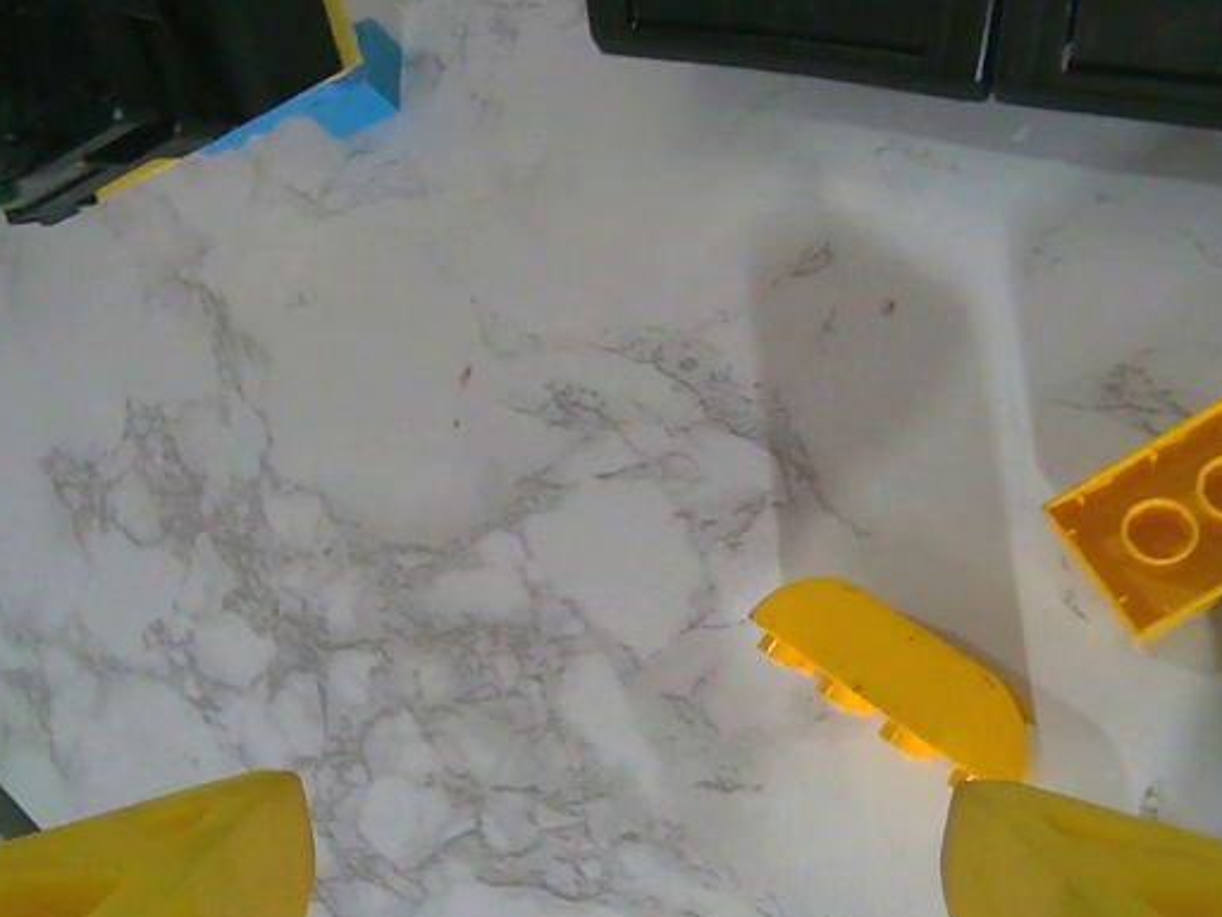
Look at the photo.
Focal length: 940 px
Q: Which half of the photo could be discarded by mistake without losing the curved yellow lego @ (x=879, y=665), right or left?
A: Left
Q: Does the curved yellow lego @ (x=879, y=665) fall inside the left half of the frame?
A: No
